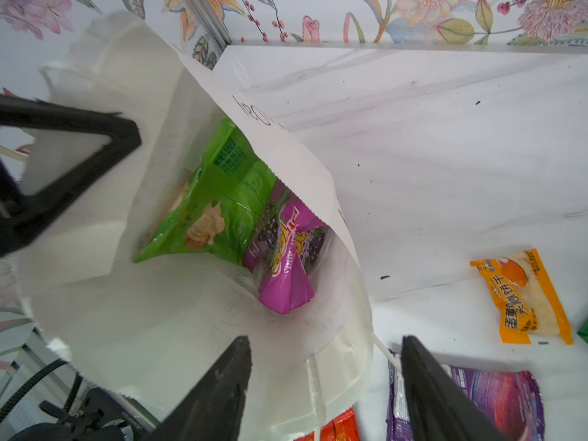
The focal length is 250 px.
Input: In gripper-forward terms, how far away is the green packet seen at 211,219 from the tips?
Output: approximately 20.8 centimetres
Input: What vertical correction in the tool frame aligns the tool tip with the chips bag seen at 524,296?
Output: 11.9 centimetres down
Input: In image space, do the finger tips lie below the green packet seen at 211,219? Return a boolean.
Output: true
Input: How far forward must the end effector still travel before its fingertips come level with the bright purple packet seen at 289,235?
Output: approximately 14.6 centimetres
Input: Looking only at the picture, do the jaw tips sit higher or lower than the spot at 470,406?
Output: higher
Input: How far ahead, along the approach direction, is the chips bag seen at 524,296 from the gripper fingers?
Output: approximately 14.1 centimetres
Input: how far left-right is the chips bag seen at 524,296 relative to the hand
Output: 22.9 centimetres right
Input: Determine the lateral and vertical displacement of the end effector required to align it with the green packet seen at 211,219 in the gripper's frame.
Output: 13.6 centimetres left, 6.2 centimetres down
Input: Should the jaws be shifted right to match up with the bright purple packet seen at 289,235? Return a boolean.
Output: false
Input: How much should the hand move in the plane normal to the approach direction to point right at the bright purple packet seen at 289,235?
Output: 3.1 centimetres left, 4.4 centimetres down
